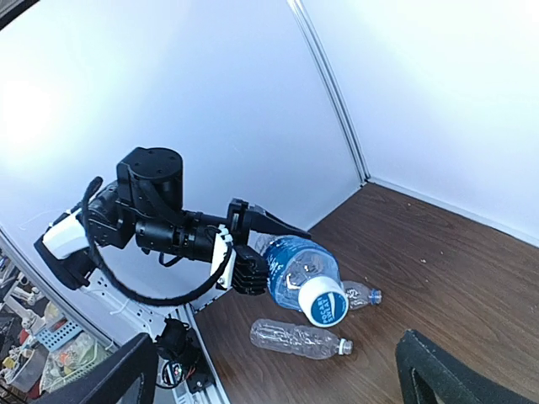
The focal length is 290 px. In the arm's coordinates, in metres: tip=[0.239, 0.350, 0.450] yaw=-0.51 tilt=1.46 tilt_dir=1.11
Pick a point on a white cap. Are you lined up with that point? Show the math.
White cap: pixel (322, 299)
Where the gripper would land if it went straight down: below the picture
Offset right in the picture ≈ 0.006 m
Offset up in the picture ≈ 0.067 m
Picture right, in the arm's axes = (cos(yaw), sin(yaw)) = (cos(-0.51), sin(-0.51)) = (0.873, -0.488)
Picture up, in the arm's axes = (-sin(yaw), cos(yaw)) = (0.488, 0.873)
Move = offset right · picture right + offset up · picture up = 0.006 · (0.873, -0.488) + 0.067 · (0.488, 0.873) = (0.038, 0.056) m
Target = tip + move = (0.239, 0.350) + (0.038, 0.056) = (0.277, 0.406) m
Length of the move = √(0.038² + 0.056²) = 0.068 m
Lined up (within 0.02 m)? 0.068 ≥ 0.02, so no
